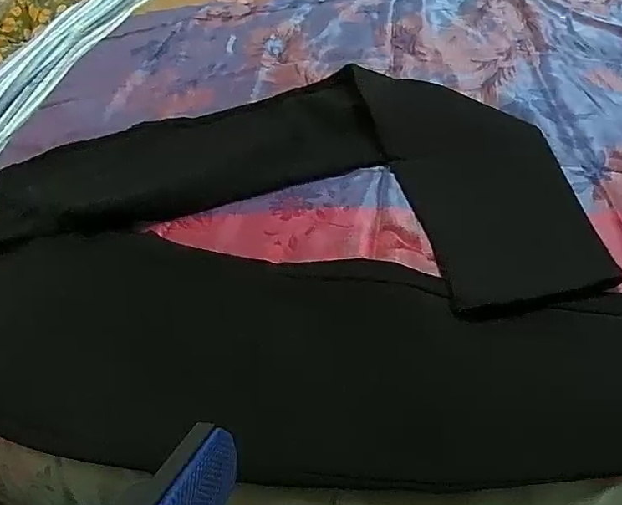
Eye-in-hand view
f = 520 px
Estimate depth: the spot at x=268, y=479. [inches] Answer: About 11.7 inches.
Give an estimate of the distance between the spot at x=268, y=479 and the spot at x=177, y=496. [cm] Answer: About 22.5 centimetres.
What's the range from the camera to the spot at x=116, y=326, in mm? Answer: About 411 millimetres.
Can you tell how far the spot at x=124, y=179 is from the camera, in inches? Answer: About 22.8 inches.
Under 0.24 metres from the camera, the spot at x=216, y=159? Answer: No.
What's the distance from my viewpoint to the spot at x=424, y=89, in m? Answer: About 0.576 metres.
